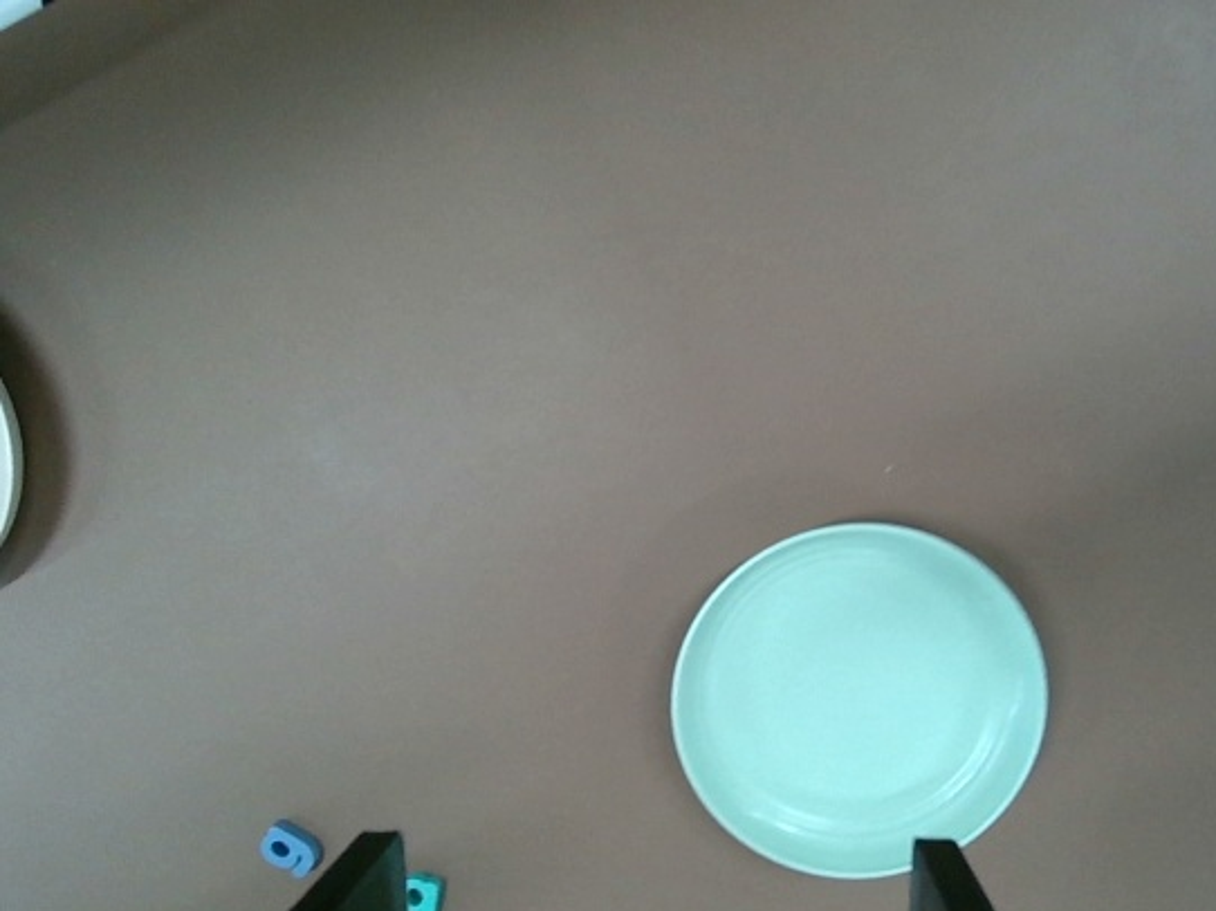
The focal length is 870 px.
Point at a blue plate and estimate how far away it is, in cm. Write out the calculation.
Position in the image: (860, 678)
Edges: (687, 778), (1028, 621)
Size in pixels = √((1028 - 687)² + (778 - 621)²) = 375 px
Physical size ≈ 20.0 cm
Distance = focal length × physical size / size in pixels = 870 × 20.0 / 375 = 46.4 cm
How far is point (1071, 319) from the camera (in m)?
0.443
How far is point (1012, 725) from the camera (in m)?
0.472
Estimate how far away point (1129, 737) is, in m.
0.482
